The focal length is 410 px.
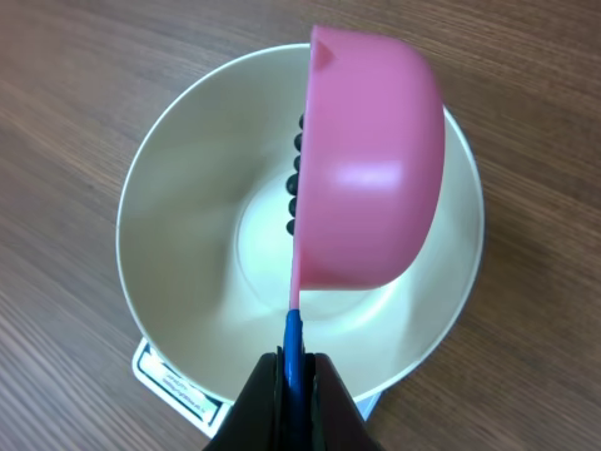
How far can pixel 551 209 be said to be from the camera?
247 millimetres

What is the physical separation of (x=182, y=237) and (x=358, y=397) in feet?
0.441

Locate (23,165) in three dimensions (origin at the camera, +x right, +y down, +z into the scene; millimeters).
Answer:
(-249, -54, 359)

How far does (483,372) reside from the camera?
239 millimetres

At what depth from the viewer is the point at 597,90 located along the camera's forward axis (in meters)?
0.254

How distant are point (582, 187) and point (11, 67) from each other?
1.614 ft

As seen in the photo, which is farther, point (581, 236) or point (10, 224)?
point (10, 224)

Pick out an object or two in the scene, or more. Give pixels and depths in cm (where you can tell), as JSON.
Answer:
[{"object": "pink plastic scoop", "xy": [369, 176], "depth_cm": 9.5}, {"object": "small white square digital scale", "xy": [169, 376]}, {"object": "round plain white bowl", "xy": [175, 212], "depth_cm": 23.1}]

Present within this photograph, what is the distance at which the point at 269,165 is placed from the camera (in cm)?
25.5

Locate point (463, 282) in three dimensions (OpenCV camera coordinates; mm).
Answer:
(64, 22, 160)

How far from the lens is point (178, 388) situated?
0.869 feet

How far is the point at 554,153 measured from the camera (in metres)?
0.253

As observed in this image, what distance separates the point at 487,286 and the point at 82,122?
1.142 ft

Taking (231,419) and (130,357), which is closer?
(231,419)

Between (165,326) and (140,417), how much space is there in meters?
0.134

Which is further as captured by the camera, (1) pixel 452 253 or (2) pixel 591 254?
(2) pixel 591 254

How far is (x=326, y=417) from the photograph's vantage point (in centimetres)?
6.4

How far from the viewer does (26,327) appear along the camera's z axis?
32.5 centimetres
